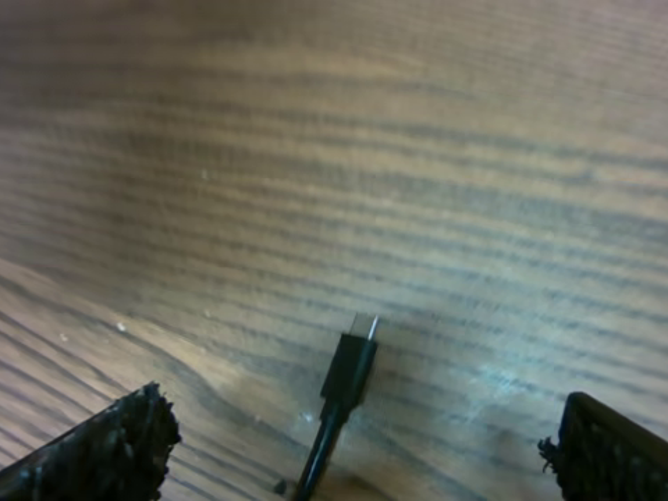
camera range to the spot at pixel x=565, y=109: 15 centimeters
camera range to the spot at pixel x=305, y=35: 18 centimeters
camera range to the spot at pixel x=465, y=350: 13 centimeters
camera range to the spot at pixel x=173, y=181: 17 centimeters
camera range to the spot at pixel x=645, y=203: 14 centimeters
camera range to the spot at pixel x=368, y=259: 15 centimeters
